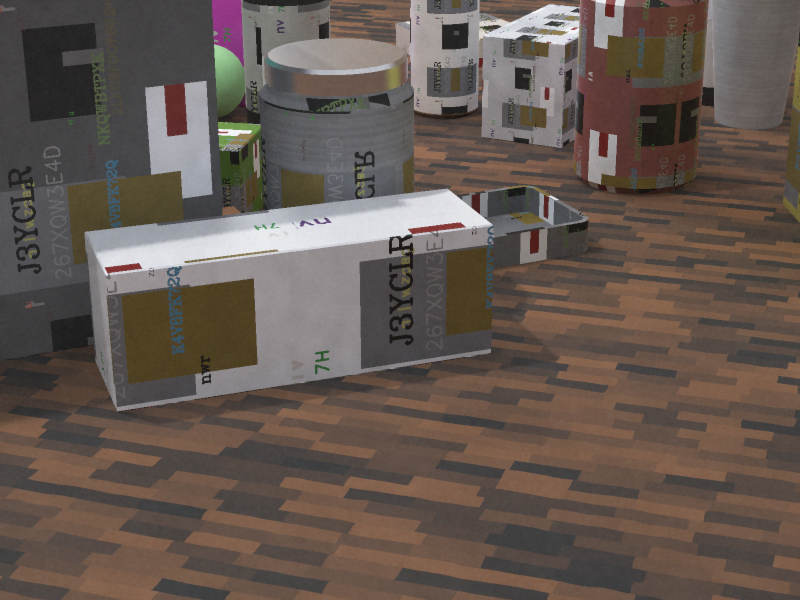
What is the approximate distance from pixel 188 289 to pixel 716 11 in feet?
1.903

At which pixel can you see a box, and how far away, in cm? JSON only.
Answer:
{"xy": [288, 296], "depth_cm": 73.3}

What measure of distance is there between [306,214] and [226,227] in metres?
0.042

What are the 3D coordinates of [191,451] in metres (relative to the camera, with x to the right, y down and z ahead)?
(-0.093, 0.068, 0.688)

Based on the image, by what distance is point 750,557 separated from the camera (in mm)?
605

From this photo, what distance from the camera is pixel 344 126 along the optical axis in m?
0.779

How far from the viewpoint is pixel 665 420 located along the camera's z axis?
0.714 metres

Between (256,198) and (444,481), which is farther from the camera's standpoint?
(256,198)

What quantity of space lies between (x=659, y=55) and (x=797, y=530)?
431 millimetres

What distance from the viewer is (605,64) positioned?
989mm

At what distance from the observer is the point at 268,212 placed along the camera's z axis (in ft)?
2.542

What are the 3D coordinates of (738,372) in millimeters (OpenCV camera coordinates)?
(167, 36, 762)

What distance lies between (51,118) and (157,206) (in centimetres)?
7.2

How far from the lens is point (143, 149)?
77.0cm

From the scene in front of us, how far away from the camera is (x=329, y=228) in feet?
2.468

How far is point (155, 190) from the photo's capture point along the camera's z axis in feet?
2.560

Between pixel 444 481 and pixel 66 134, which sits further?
pixel 66 134

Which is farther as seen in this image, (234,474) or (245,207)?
(245,207)
